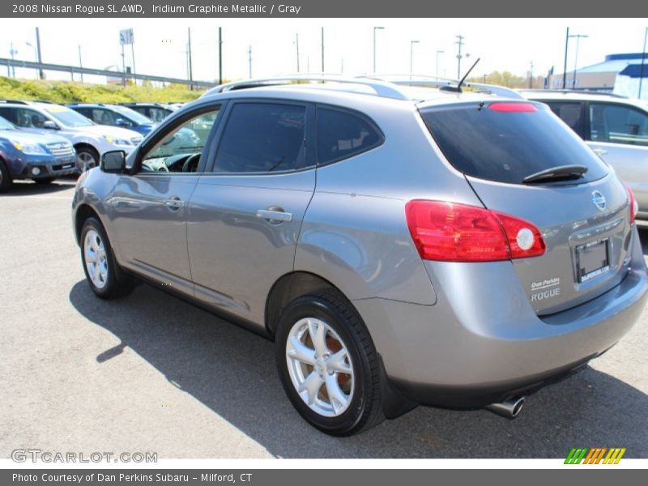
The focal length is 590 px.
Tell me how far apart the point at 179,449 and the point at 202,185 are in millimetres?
1667

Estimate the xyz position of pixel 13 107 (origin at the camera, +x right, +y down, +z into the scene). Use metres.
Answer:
(-7.40, -3.23, 13.98)

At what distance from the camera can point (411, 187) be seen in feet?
8.90

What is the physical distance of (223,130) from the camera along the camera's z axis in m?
3.85

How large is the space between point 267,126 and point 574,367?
2167 millimetres

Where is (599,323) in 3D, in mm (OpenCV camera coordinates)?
(1325, 387, 2820)

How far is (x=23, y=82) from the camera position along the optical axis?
40.6 metres

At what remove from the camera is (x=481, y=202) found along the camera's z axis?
2.58 meters

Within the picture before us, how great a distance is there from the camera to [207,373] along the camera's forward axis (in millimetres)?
3912

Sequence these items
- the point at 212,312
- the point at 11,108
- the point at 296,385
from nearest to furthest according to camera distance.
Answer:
the point at 296,385
the point at 212,312
the point at 11,108

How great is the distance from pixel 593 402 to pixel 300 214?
6.72 ft

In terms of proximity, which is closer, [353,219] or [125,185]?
[353,219]

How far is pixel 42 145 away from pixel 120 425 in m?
10.5

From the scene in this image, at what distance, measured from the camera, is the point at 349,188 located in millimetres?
2947

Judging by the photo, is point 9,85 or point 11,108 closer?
point 11,108

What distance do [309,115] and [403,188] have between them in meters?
0.88

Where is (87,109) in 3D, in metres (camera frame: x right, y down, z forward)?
(-6.88, -3.87, 17.05)

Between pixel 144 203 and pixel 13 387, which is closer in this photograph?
pixel 13 387

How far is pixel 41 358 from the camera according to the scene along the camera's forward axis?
4.11 m

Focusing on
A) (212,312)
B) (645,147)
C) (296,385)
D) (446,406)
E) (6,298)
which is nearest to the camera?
(446,406)

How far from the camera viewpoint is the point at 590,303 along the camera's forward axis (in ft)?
9.52

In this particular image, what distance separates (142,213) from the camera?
4.40 m

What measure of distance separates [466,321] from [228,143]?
2038 millimetres
